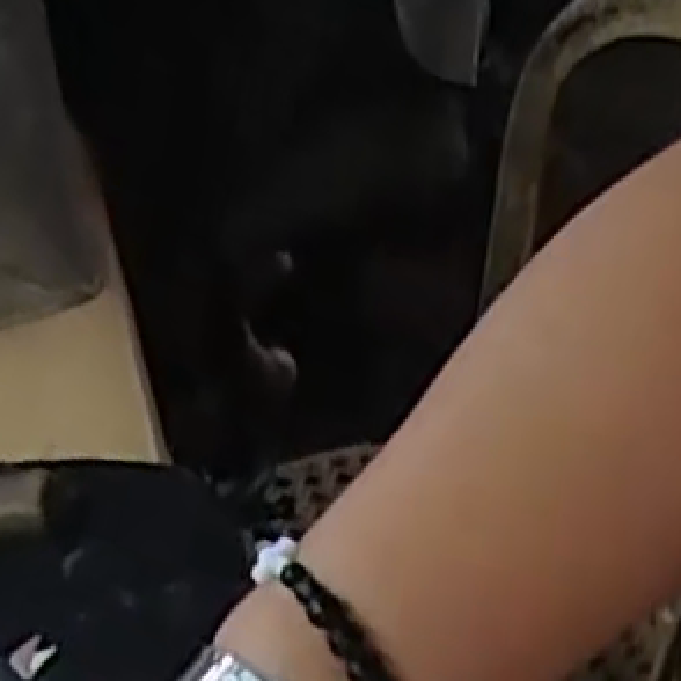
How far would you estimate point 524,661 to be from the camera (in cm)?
31.1

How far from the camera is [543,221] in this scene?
112.3 centimetres

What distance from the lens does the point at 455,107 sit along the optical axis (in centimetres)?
128.8

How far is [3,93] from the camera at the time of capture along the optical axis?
615 mm

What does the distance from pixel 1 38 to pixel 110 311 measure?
146 mm

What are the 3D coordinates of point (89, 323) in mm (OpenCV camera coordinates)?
(-120, -8, 676)

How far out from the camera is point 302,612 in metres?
0.298

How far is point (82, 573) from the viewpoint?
0.511m

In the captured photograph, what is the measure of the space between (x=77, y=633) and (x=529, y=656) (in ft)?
0.724

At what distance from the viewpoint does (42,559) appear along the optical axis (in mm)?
515

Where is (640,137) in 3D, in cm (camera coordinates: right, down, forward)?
(22.7, -15.4, 107.7)

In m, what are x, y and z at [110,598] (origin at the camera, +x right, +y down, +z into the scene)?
(-0.081, 0.090, 0.499)

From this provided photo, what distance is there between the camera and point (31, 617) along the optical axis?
19.40 inches

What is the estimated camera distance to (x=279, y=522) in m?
1.131
